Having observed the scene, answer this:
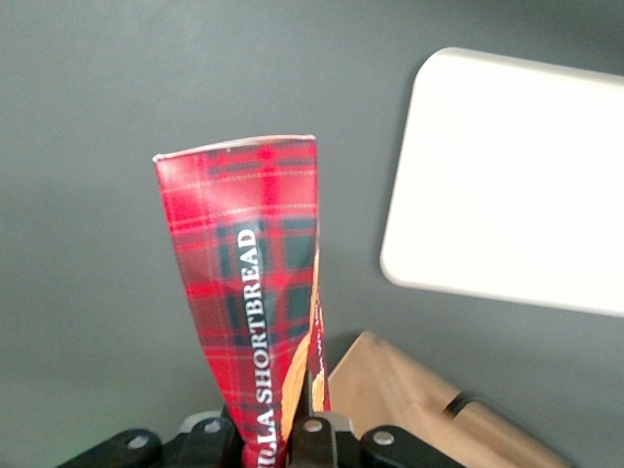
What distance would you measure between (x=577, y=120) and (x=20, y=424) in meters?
0.79

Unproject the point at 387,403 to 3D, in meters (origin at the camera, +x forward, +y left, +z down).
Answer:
(0.378, -0.068, 0.153)

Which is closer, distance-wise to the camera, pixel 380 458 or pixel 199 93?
pixel 380 458

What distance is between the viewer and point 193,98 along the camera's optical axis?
1.573 feet

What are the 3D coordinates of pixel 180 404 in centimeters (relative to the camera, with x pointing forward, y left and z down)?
(54.5, 17.3, 22.5)

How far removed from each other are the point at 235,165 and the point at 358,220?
41.2 centimetres

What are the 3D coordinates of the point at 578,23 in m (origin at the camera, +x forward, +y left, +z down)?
(0.489, -0.295, -0.233)

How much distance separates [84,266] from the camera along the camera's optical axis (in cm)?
50.6

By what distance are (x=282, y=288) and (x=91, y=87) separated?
1.530 feet

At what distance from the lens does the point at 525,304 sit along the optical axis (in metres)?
0.54

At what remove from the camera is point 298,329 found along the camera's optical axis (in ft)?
0.38

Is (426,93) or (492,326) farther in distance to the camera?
(492,326)

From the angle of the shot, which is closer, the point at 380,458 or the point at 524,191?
the point at 380,458

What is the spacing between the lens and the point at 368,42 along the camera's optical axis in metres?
0.48

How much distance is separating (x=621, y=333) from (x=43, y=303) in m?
0.74

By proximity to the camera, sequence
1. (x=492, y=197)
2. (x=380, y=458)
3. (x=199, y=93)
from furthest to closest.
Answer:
1. (x=492, y=197)
2. (x=199, y=93)
3. (x=380, y=458)

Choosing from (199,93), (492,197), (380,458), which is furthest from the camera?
(492,197)

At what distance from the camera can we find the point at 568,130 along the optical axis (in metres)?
0.51

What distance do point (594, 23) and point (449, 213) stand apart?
257mm

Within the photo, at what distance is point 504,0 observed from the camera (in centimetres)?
48.0

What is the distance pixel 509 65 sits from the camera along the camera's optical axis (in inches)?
19.32

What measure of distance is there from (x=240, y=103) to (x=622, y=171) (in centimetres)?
45.9

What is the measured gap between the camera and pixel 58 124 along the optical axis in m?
0.48
